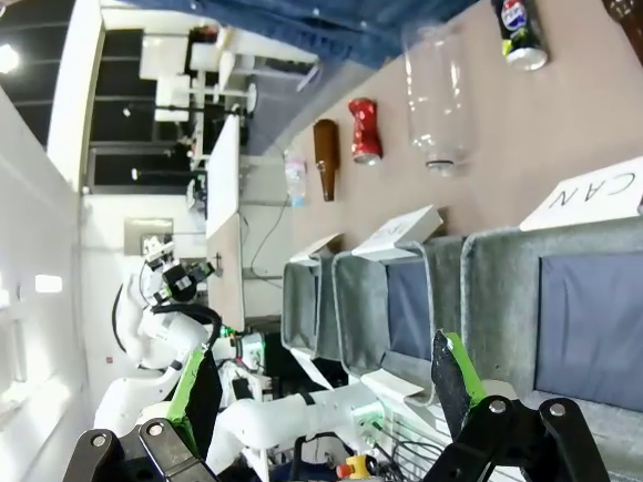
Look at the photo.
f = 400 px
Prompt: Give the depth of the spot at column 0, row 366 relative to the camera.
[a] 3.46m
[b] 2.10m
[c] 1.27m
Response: b

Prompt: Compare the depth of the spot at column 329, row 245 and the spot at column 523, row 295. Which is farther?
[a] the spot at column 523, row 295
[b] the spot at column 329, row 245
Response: b

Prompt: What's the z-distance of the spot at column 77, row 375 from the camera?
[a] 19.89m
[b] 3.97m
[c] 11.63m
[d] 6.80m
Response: b

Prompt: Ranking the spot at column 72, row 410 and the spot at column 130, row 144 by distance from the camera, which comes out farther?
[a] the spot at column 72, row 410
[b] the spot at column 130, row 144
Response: b

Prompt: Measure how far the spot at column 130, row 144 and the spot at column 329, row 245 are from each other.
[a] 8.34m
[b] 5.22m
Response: b

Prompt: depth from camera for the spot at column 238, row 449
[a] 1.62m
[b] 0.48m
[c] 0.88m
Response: c

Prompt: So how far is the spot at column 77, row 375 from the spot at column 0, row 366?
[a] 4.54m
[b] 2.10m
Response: b

